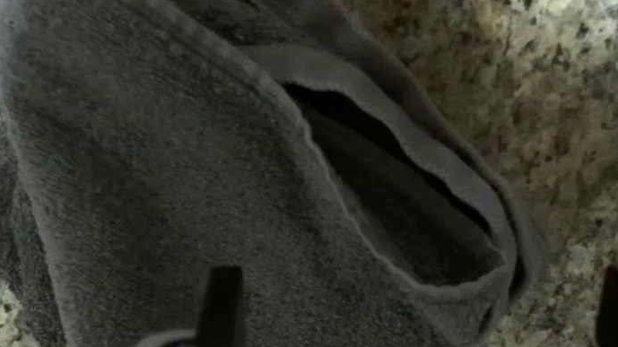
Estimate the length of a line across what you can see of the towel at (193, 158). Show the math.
True size ≈ 17.9 cm
Opposite edges: (35, 320), (341, 9)
Apparent size = √((341 − 35)² + (320 − 9)²) = 436 px
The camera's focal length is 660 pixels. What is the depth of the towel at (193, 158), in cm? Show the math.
Depth = focal length × true size ÷ apparent size = 660 × 17.9 ÷ 436 = 27.1 cm
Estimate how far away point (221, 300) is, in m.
0.138
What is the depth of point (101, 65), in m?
0.222
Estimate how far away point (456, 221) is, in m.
0.244
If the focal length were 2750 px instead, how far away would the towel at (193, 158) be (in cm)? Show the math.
Depth = focal length × true size ÷ apparent size = 2750 × 17.9 ÷ 436 = 112.9 cm
